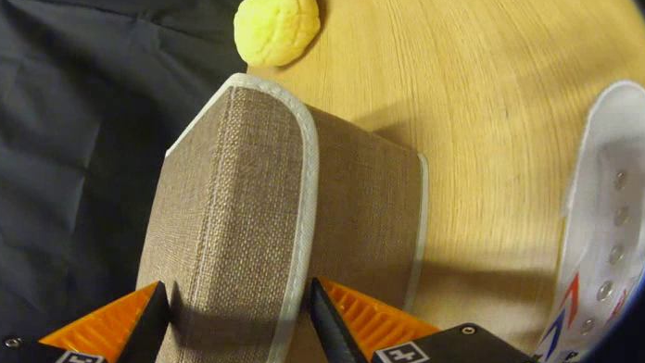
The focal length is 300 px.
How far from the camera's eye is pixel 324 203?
0.17 m

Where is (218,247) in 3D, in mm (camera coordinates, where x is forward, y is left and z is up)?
(118, 42, -32)

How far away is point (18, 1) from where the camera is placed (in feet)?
1.47

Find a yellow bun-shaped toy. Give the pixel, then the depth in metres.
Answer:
(277, 22), 0.371 metres

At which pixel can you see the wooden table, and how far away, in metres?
(484, 57), 0.210 metres

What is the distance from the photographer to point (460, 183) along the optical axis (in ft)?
0.72

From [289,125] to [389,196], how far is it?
0.328 ft

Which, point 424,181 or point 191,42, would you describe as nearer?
point 424,181

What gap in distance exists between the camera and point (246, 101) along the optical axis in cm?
13.5

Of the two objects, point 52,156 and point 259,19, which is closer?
point 259,19

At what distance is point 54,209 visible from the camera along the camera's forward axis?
63.7cm

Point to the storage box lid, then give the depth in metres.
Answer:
(233,233), 0.123 metres

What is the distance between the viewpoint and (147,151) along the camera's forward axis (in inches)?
32.37

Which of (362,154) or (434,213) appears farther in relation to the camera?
(434,213)

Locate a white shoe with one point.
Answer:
(613, 206)

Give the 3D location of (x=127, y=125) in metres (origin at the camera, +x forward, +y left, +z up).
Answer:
(0.780, 0.591, 0.197)

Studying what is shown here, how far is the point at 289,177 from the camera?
0.14 meters

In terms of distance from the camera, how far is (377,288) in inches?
7.71

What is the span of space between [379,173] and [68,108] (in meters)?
0.94

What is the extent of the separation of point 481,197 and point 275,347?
6.78 inches

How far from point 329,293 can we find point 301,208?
0.05 meters
